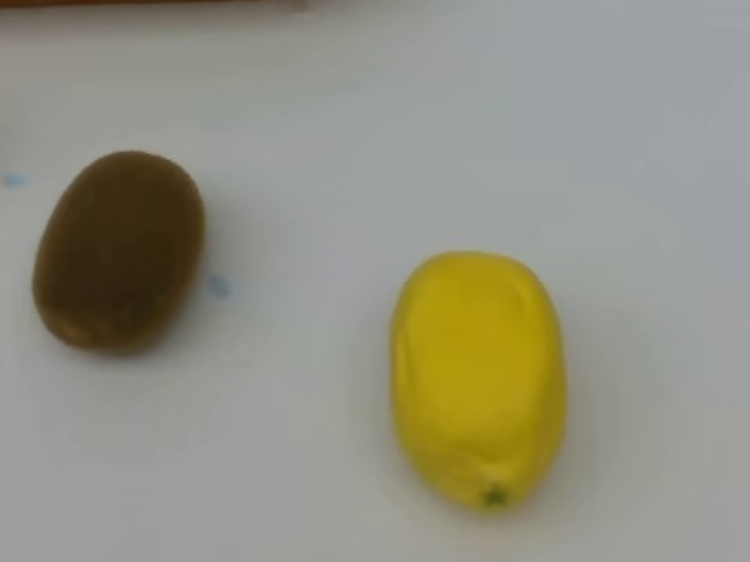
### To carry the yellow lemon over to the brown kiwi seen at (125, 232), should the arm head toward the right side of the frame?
No

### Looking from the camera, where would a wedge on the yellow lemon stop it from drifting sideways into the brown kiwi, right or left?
Left

